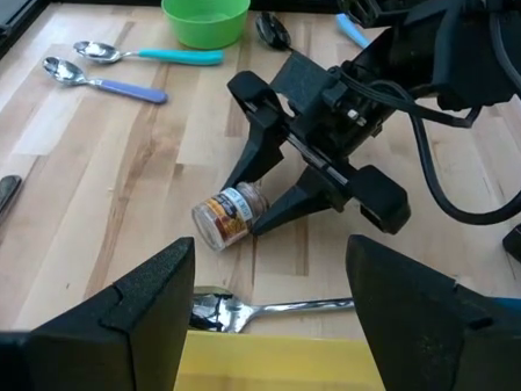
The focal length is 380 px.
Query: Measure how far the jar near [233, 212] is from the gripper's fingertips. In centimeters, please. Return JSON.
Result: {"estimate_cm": 18.4}
